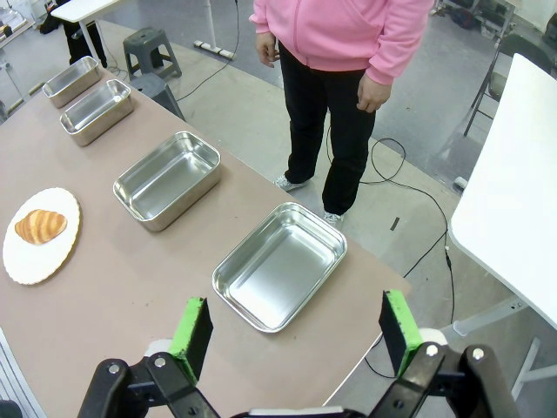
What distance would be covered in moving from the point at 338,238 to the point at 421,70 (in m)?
2.44

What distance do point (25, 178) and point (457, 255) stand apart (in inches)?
70.50

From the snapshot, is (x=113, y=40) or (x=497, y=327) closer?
(x=497, y=327)

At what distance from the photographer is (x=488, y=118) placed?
6.447 feet

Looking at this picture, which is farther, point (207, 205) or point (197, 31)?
point (197, 31)

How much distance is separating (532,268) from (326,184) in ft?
3.21

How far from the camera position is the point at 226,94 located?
2.11 meters

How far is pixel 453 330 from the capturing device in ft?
2.79

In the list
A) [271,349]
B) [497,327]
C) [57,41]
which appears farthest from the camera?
[57,41]

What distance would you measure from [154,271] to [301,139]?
1.01m

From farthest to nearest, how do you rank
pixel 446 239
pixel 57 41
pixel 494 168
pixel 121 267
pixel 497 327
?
pixel 57 41 > pixel 446 239 > pixel 497 327 > pixel 494 168 > pixel 121 267

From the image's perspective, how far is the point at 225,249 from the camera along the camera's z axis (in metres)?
0.51

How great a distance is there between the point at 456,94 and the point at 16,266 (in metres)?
2.76

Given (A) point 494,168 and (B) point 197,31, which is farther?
(B) point 197,31

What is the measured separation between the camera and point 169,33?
8.645ft

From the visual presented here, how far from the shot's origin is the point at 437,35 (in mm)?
2617

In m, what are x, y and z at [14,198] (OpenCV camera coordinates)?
(-0.648, -0.042, 0.571)

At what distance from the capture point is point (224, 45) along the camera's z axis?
2.44 meters

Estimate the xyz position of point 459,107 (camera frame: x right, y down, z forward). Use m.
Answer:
(1.369, -0.819, 2.014)

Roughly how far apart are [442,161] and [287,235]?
1.62 metres

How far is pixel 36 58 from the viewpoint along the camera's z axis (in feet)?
8.67

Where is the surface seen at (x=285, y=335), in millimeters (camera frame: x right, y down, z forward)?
(10, 175, 433)

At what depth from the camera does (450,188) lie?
1.63m
